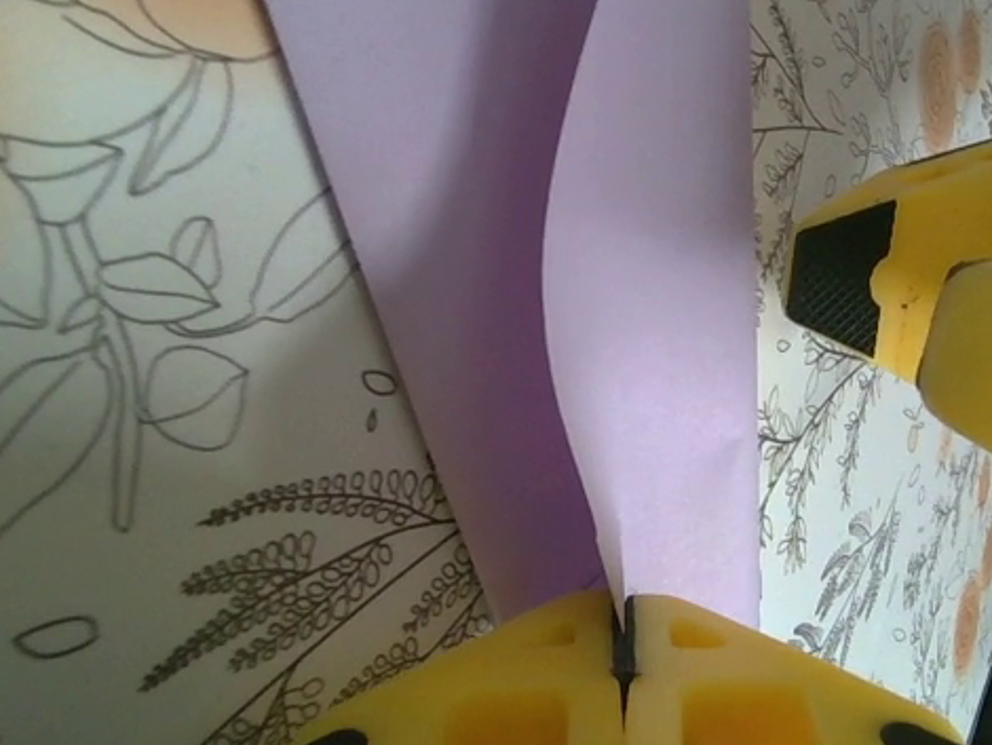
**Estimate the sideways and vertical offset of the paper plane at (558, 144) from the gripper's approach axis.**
Left: 0.3 in, up: 2.0 in

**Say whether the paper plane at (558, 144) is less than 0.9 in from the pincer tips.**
Nope

